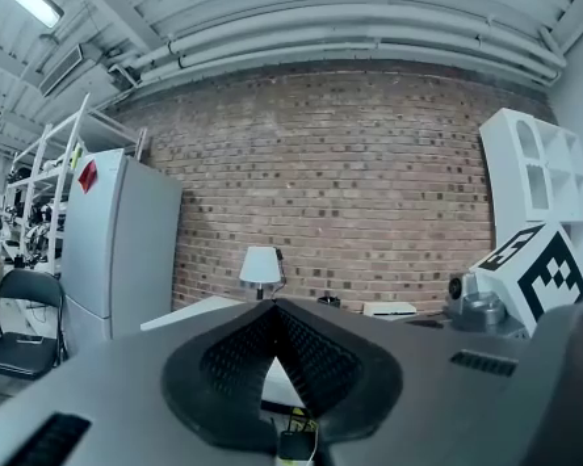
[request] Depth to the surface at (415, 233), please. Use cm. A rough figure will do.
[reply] 110 cm
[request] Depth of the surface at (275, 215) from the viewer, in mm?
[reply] 1212 mm
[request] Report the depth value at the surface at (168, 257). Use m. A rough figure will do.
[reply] 1.16 m
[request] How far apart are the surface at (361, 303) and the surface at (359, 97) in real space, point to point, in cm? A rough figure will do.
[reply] 133 cm
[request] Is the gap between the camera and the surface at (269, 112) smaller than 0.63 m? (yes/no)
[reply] no
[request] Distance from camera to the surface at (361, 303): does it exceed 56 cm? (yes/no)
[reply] yes
